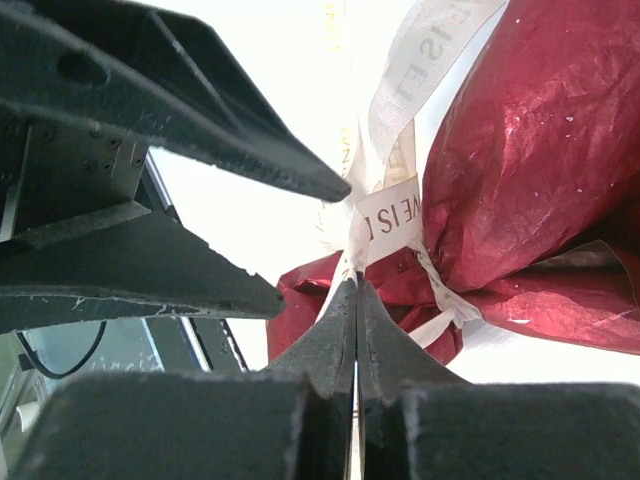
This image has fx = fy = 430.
From the camera's point of view, is pixel [461, 237] more than 39 centimeters away? True or false?

false

Given 20 centimeters, is pixel [617, 218] nearer the camera than that? True or false?

true

Pixel [38, 149] farther than pixel [634, 75] by? (in cm)

2.8

Estimate the distance between the camera and pixel [398, 375]. (in cm)

7.3

